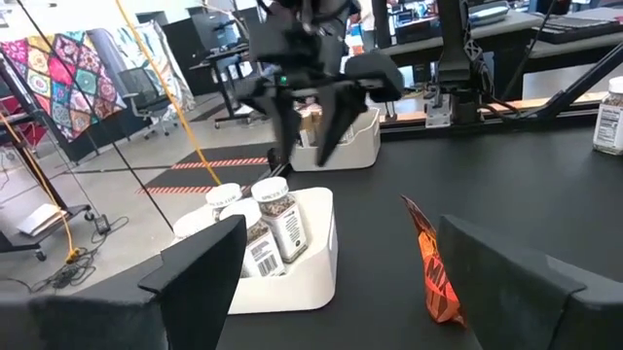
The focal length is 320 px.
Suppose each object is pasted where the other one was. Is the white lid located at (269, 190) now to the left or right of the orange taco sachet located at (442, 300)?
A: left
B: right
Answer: B
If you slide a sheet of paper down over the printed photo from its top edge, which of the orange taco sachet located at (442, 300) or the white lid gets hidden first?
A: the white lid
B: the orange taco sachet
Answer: A
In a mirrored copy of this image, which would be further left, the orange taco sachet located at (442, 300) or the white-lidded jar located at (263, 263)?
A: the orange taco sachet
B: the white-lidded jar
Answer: A
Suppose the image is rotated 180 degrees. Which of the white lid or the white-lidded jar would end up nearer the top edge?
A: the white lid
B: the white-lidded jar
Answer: B
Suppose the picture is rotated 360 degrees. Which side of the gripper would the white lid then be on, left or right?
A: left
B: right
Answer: A
